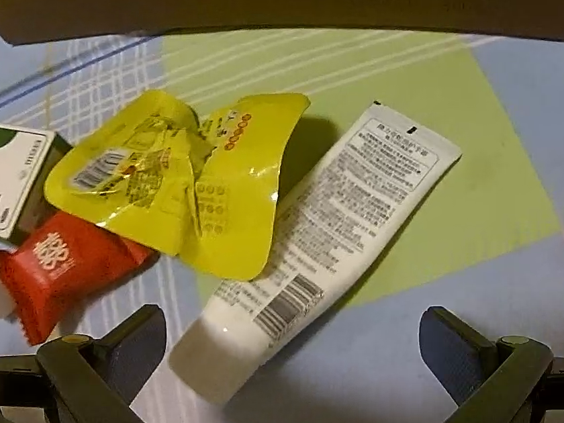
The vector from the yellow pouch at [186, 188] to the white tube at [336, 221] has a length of 2.3 inches.
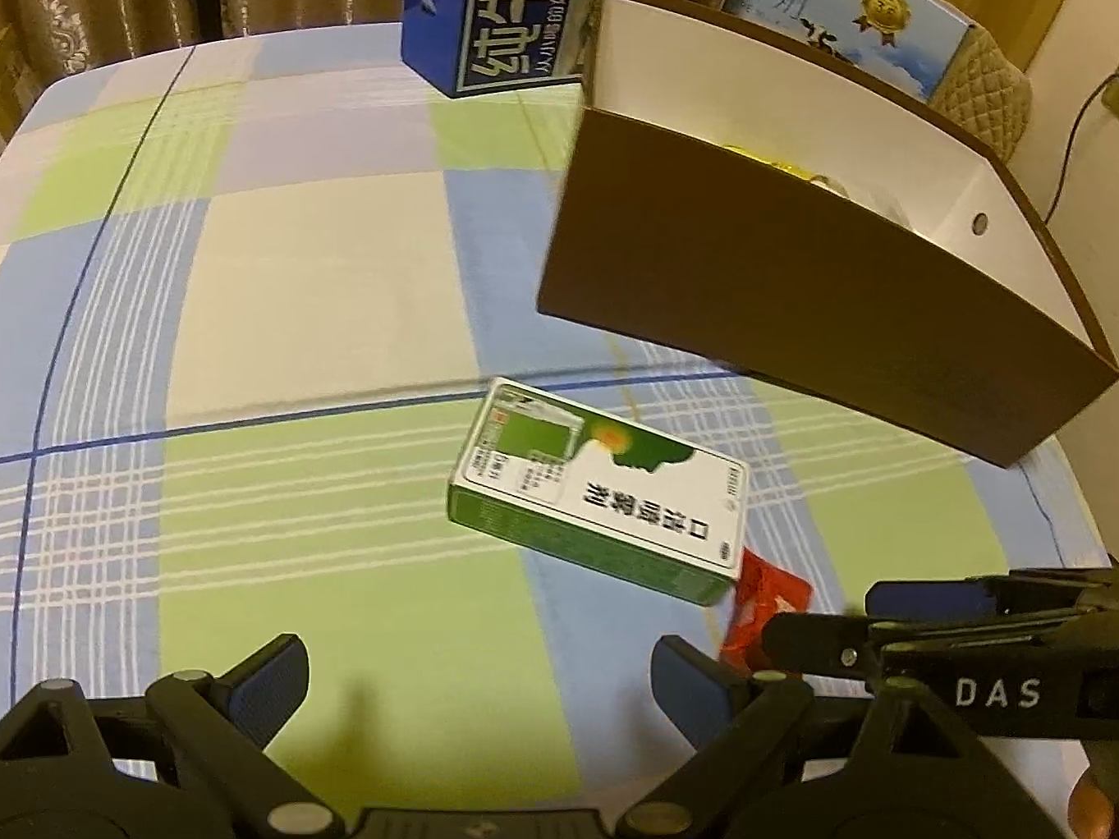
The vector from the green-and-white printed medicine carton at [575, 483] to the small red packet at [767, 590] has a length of 3.4 inches.
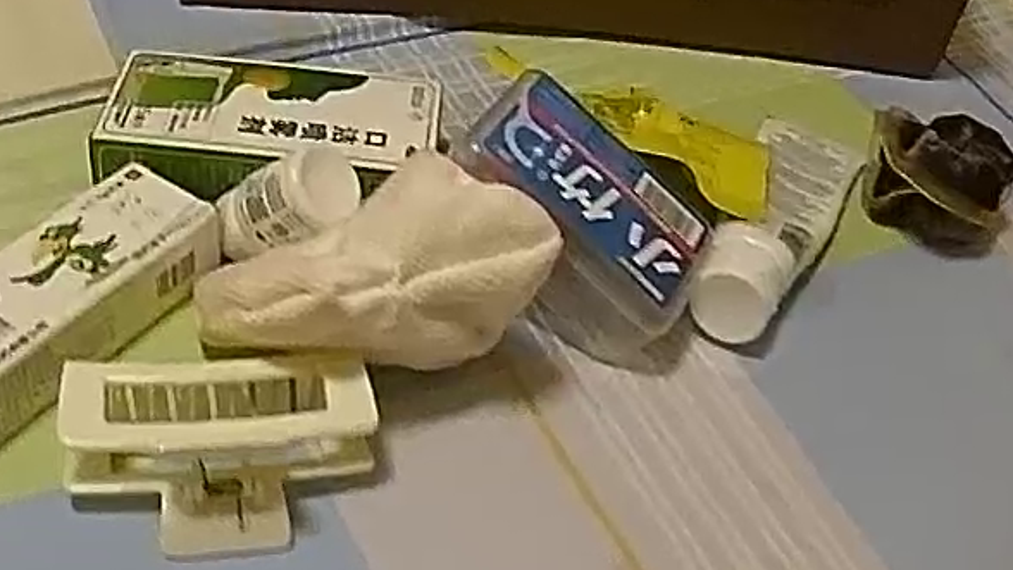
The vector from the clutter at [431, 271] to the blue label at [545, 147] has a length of 2.7 inches.
